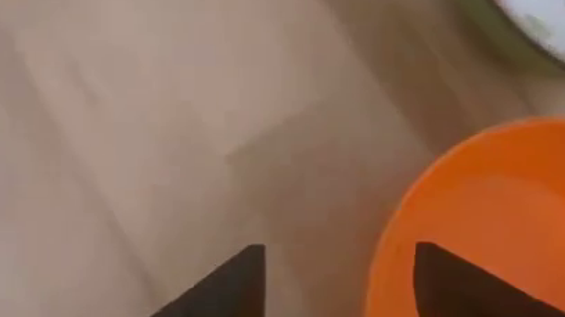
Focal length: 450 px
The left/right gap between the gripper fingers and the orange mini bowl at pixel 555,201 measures 90 mm to the right.
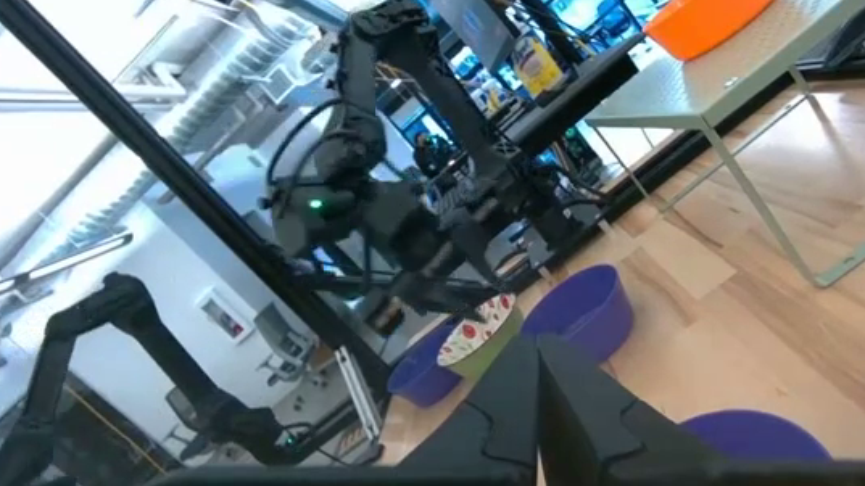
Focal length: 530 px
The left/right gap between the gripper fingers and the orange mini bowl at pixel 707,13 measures 172 mm to the right.
